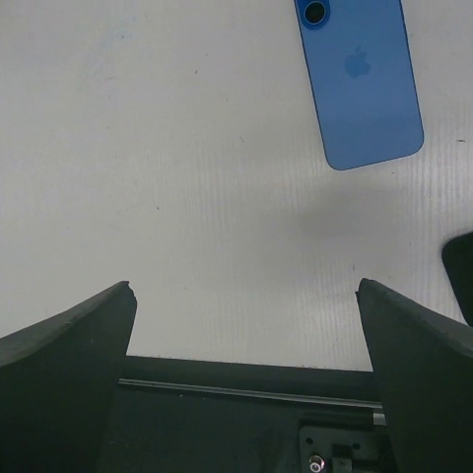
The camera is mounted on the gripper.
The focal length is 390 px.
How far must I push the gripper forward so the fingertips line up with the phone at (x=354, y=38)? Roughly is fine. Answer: Around 21 cm.
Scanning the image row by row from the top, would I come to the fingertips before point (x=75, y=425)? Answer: Yes.
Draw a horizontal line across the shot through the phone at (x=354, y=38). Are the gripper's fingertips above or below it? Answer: Below.
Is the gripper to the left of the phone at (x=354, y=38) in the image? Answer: Yes.
